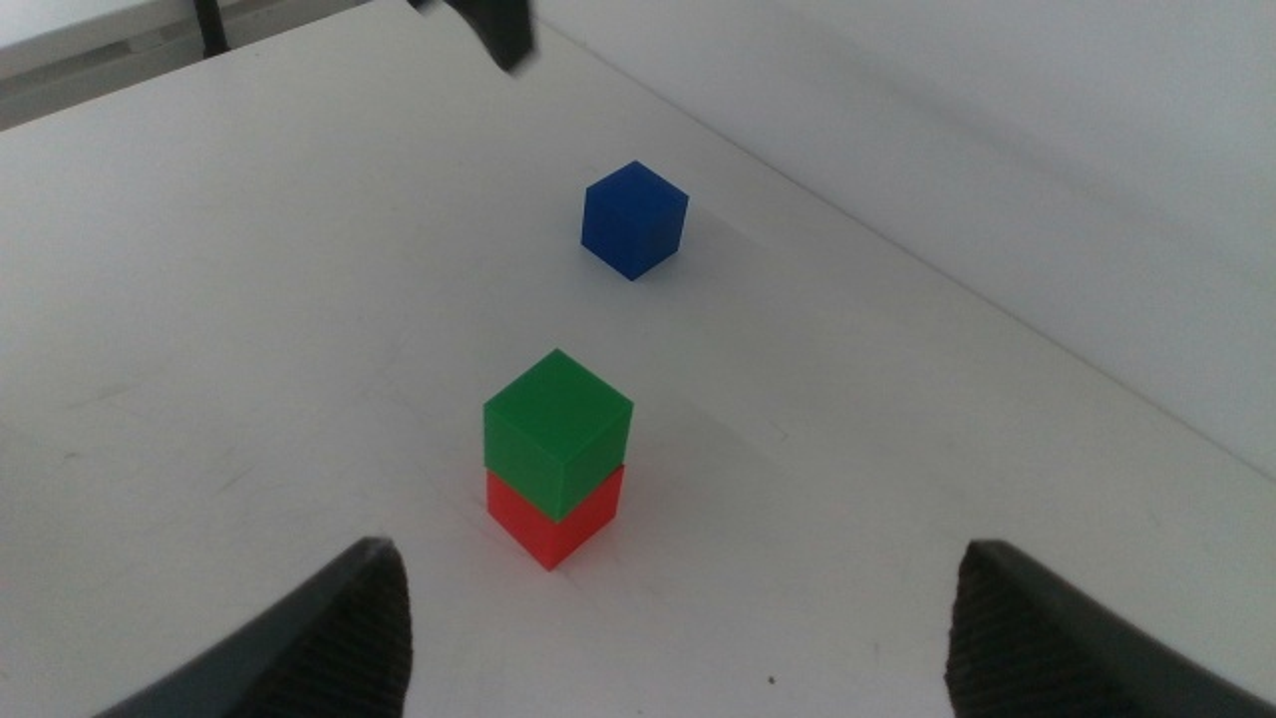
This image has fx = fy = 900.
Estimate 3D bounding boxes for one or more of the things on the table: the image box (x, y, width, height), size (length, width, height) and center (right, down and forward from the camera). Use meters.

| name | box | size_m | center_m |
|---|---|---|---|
| blue cube | [582, 162, 106, 119] | [0.055, 0.051, 0.051] | [-0.003, -0.089, 0.618] |

